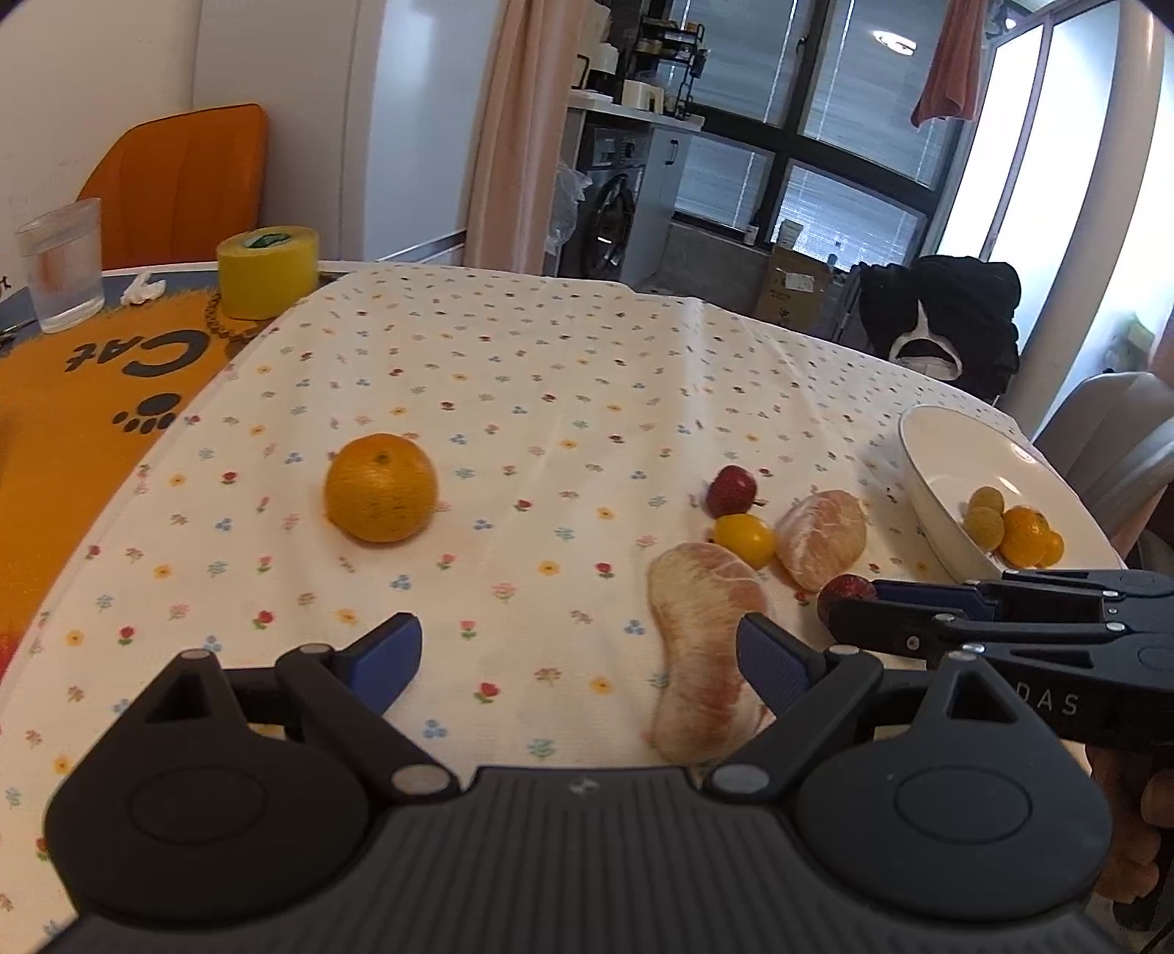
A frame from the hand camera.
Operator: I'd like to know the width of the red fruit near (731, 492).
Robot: Approx. 2.1 cm.
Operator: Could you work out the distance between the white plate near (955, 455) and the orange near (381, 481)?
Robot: Approx. 36.1 cm.
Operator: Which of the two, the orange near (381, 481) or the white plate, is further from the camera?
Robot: The white plate.
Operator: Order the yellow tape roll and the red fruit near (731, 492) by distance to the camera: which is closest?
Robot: The red fruit.
